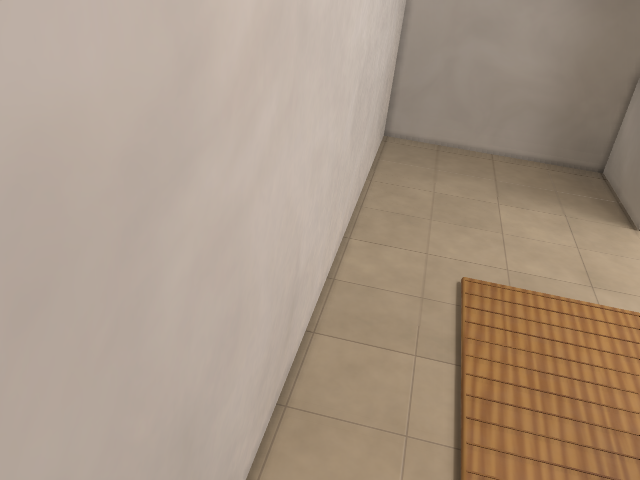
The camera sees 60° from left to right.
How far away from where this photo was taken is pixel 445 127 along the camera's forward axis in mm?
3164

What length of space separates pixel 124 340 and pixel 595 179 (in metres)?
3.03

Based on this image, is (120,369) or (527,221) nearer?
(120,369)

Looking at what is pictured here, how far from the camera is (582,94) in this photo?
2926 millimetres

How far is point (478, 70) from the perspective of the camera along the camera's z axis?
2984 millimetres

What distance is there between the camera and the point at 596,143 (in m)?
3.02

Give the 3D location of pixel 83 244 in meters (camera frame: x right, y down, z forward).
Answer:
(-0.169, 0.003, 0.399)

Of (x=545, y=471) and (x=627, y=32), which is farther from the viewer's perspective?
(x=627, y=32)

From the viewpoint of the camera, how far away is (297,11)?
842 mm

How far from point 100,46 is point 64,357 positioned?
0.22 metres

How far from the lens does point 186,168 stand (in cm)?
55.1

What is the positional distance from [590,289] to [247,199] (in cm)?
164.4

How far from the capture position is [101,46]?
1.223ft

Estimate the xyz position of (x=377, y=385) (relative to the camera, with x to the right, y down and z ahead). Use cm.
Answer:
(15.2, 38.4, 146.8)

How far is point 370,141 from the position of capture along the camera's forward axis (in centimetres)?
249.5

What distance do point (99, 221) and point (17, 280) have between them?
88mm

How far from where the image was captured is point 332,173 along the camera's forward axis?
5.044 feet

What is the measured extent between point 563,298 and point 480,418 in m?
0.71

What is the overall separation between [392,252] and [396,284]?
0.704 feet

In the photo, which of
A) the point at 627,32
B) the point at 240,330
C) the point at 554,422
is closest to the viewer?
the point at 240,330

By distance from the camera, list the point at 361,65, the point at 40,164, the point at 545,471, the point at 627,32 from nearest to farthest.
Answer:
the point at 40,164 < the point at 545,471 < the point at 361,65 < the point at 627,32

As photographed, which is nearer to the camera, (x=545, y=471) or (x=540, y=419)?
(x=545, y=471)

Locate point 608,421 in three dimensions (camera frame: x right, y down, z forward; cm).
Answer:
(72.7, 45.8, 140.3)
